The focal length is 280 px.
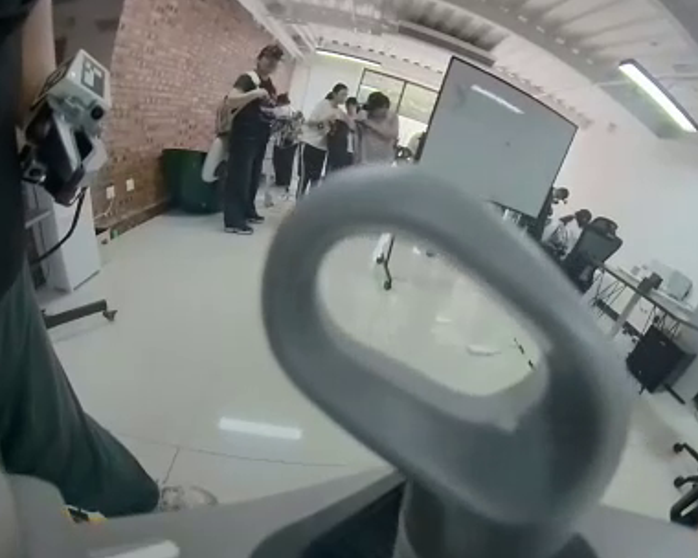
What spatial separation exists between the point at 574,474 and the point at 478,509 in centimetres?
2.6

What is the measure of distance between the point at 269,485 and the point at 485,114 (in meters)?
2.485

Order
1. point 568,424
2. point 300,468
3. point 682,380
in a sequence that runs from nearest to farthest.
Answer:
1. point 568,424
2. point 300,468
3. point 682,380

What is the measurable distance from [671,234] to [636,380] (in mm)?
2148

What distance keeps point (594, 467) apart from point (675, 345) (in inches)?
109.22

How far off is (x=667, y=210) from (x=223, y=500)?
15.824ft

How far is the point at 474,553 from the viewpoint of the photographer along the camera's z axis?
0.151ft

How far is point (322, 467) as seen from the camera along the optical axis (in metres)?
0.840

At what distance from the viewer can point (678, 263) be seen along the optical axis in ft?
5.874

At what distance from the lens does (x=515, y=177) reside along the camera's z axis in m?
1.976

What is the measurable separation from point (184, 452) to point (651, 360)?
10.277ft

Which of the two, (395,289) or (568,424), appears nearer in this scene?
(568,424)

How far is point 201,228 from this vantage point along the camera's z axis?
9.271 feet

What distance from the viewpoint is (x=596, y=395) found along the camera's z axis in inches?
1.68

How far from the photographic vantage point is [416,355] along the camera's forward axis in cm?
147.8

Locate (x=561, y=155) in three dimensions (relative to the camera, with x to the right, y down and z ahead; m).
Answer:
(1.684, -1.154, 1.866)

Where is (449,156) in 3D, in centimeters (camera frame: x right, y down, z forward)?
(69.0, -93.3, 194.3)

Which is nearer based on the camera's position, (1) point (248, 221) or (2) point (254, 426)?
(2) point (254, 426)

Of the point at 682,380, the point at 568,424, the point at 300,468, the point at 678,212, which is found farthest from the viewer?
the point at 678,212

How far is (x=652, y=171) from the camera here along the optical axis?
2368 millimetres

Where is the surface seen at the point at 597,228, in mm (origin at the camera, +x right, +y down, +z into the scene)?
(2174, -579, 1884)

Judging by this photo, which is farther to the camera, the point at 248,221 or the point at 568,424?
the point at 248,221

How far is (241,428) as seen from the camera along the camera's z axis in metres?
0.957
